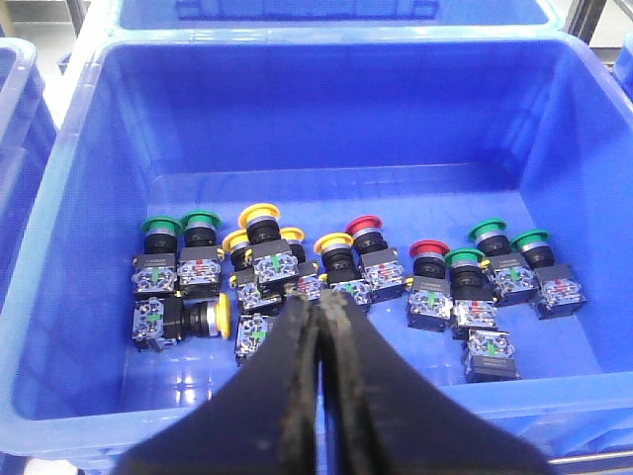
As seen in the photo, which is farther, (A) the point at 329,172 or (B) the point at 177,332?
(A) the point at 329,172

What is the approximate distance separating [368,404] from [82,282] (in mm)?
304

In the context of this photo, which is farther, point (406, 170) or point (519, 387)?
point (406, 170)

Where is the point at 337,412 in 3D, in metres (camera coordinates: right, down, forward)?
(0.004, 0.034, 0.084)

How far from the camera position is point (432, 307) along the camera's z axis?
0.41m

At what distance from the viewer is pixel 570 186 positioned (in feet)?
1.46

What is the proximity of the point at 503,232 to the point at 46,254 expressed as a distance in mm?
408

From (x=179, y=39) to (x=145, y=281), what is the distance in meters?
0.21

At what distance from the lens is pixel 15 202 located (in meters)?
0.34

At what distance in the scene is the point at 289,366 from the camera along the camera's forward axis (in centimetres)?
7.9

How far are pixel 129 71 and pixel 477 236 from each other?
1.146 feet

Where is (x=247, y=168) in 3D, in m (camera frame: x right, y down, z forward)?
(-0.076, -0.051, 0.529)

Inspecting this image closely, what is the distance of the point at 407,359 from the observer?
41.1 centimetres

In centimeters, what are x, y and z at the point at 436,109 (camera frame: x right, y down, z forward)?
(12.0, -10.6, 48.8)

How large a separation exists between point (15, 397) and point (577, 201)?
438 mm

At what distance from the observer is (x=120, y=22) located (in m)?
0.43

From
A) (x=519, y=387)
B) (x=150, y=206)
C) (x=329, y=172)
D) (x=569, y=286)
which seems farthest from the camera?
(x=329, y=172)

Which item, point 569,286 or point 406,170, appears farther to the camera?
point 406,170

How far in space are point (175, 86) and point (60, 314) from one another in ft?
0.76

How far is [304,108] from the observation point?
18.53 inches

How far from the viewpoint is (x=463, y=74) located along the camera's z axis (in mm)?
458

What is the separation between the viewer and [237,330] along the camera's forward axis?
1.291 ft

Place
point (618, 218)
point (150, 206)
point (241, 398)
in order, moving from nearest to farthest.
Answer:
point (241, 398), point (618, 218), point (150, 206)
